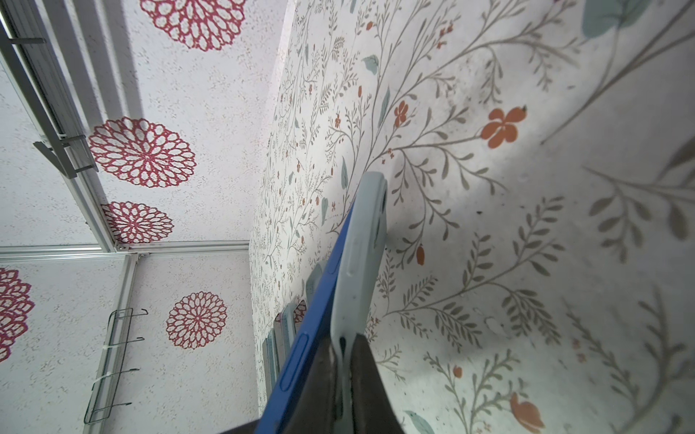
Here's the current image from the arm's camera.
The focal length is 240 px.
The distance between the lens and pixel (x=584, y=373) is 0.086 meters.
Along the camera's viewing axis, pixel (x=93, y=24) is 0.410 meters out.
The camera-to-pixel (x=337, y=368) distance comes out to 0.078 meters.
